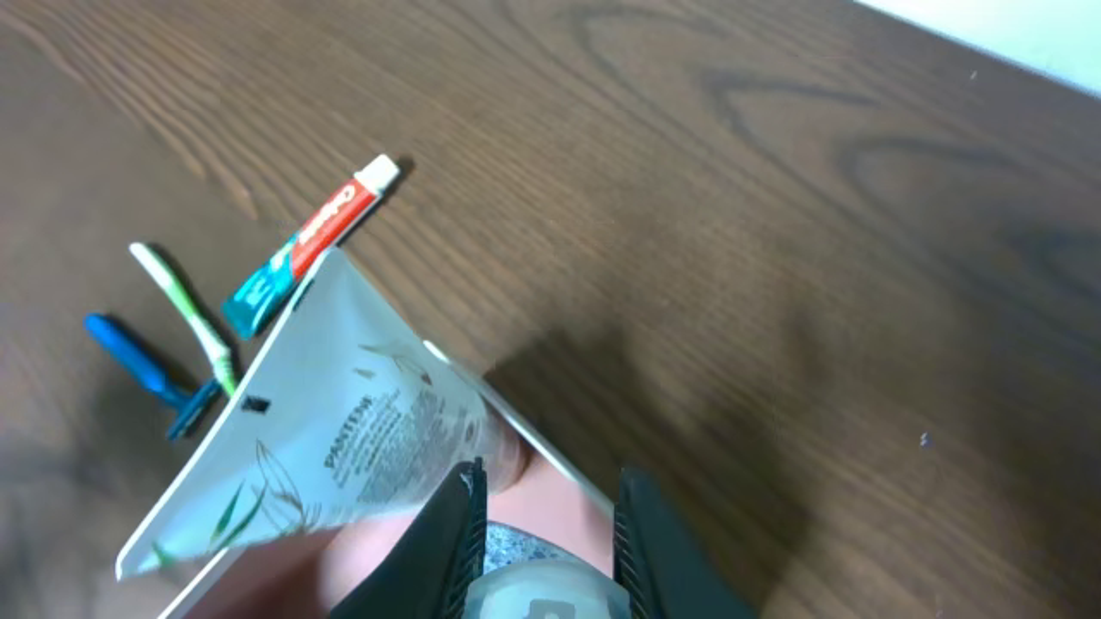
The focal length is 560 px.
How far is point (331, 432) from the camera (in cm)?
14.4
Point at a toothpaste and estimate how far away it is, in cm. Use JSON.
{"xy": [262, 294], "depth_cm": 35.2}
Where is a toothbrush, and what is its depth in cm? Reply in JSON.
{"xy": [219, 358], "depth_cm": 34.6}
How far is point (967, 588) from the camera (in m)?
0.263
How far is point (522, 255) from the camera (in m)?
0.348
